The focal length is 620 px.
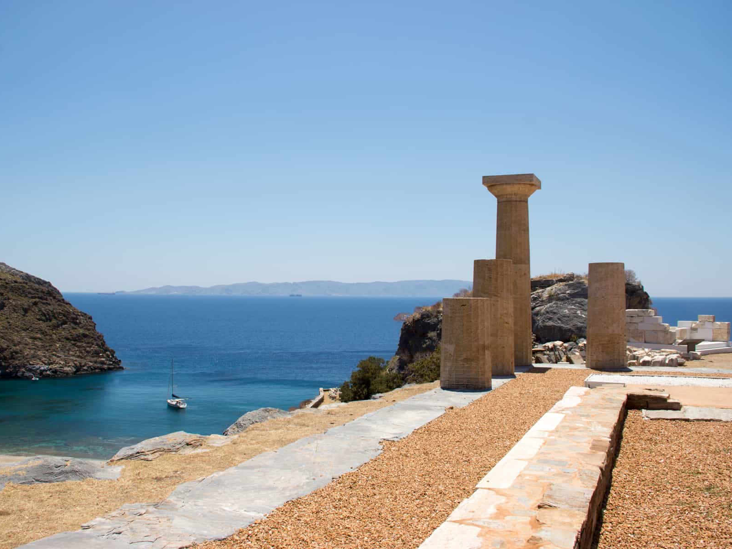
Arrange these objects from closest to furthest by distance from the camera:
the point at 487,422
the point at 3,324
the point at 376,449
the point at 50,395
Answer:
1. the point at 376,449
2. the point at 487,422
3. the point at 50,395
4. the point at 3,324

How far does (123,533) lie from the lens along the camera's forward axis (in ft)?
15.8

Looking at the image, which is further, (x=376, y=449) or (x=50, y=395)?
(x=50, y=395)

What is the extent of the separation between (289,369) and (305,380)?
28.8ft

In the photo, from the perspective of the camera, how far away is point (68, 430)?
123 feet

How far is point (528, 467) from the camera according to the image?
5.62 m

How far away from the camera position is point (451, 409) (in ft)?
34.6

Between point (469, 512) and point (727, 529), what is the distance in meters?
2.33

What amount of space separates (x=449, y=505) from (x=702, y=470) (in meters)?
3.08

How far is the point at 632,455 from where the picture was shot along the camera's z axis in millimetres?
7374

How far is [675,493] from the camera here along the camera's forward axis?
5.96m

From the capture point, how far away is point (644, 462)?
277 inches

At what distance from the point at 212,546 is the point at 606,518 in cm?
332

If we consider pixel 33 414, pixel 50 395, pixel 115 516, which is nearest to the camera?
pixel 115 516

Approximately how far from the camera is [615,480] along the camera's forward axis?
6442 millimetres

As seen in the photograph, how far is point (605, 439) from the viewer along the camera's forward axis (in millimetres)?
6708

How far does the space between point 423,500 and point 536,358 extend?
540 inches

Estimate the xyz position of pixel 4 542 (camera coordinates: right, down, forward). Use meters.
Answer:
(-3.02, 2.24, 5.07)

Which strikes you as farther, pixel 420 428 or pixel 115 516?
pixel 420 428

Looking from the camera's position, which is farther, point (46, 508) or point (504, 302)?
point (504, 302)

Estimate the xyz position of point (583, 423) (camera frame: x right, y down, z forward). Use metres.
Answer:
(2.68, 1.84, 7.64)

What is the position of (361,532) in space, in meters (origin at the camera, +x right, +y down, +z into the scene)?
(-0.03, 2.04, 4.87)

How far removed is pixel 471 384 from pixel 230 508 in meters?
8.24
